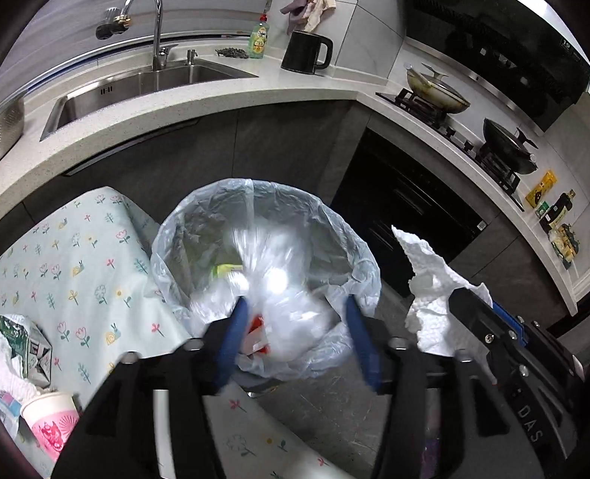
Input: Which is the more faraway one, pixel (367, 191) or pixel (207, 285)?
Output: pixel (367, 191)
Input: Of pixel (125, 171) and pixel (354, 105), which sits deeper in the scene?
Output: pixel (354, 105)
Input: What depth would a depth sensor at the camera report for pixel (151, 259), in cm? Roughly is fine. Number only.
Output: 21
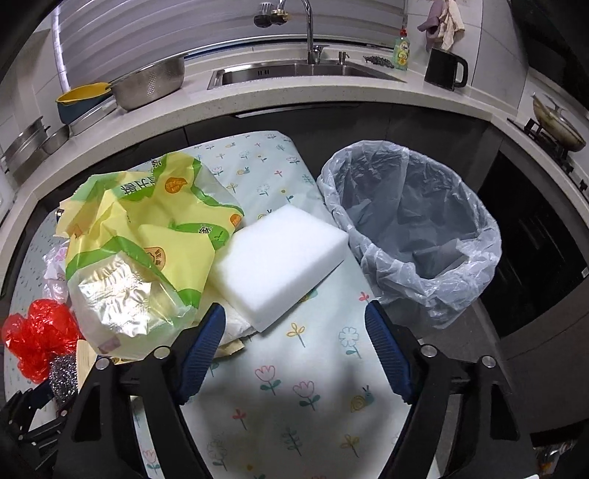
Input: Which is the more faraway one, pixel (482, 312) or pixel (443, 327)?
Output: pixel (482, 312)
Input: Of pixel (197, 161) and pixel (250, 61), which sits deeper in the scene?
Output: pixel (250, 61)
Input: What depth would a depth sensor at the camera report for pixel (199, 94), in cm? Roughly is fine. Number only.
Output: 40
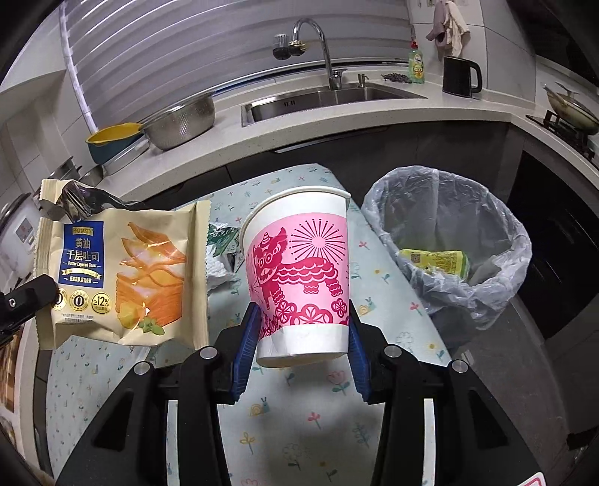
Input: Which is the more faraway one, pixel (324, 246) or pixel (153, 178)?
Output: pixel (153, 178)
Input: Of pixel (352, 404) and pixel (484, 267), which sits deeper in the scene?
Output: pixel (484, 267)
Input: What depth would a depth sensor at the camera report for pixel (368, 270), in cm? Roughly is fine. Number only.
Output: 24
